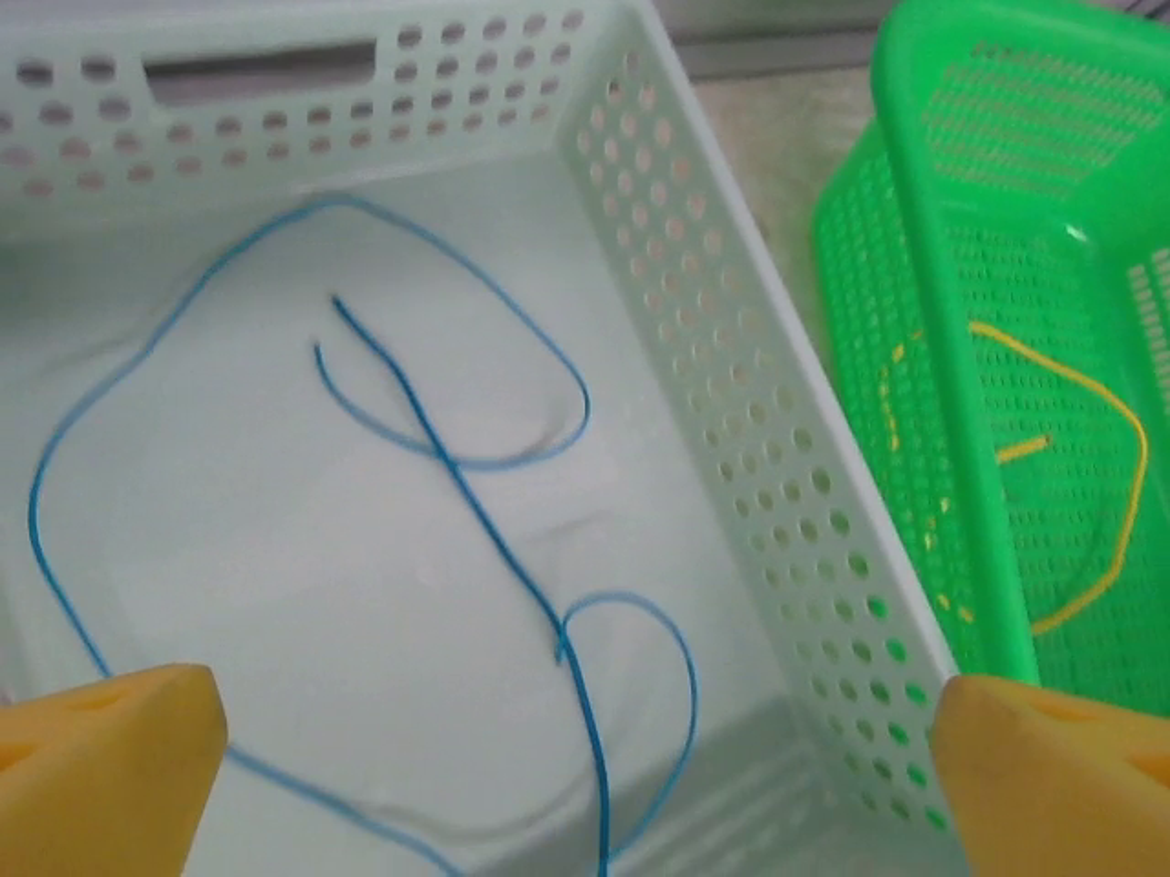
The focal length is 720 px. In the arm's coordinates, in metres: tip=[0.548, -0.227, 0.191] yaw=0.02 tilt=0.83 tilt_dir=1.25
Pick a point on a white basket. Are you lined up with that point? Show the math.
White basket: at (233, 530)
Spot straight below the gripper: (409, 685)
Gap right in the image ≈ -0.061 m
Gap up in the image ≈ 0.048 m
Image right, in the arm's axes = (cos(yaw), sin(yaw)) = (cos(0.02), sin(0.02)) = (1.000, 0.020)
Image up, in the arm's axes = (-sin(yaw), cos(yaw)) = (-0.020, 1.000)
Move = gap right × image right + gap up × image up = -0.061 × (1.000, 0.020) + 0.048 × (-0.020, 1.000) = (-0.062, 0.047) m
Target = tip + move = (0.548, -0.227) + (-0.062, 0.047) = (0.486, -0.180) m
Distance to move = √((-0.062)² + 0.047²) = 0.078 m
Lined up (within 0.02 m)? 0.078 ≥ 0.02, so no
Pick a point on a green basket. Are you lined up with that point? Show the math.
Green basket: at (1000, 196)
Spot straight below the gripper: (409, 685)
Gap right in the image ≈ 0.287 m
Gap up in the image ≈ 0.247 m
Image right, in the arm's axes = (cos(yaw), sin(yaw)) = (cos(0.02), sin(0.02)) = (1.000, 0.020)
Image up, in the arm's axes = (-sin(yaw), cos(yaw)) = (-0.020, 1.000)
Move = gap right × image right + gap up × image up = 0.287 × (1.000, 0.020) + 0.247 × (-0.020, 1.000) = (0.282, 0.253) m
Target = tip + move = (0.548, -0.227) + (0.282, 0.253) = (0.830, 0.026) m
Distance to move = √(0.282² + 0.253²) = 0.379 m
Lined up (within 0.02 m)? 0.379 ≥ 0.02, so no
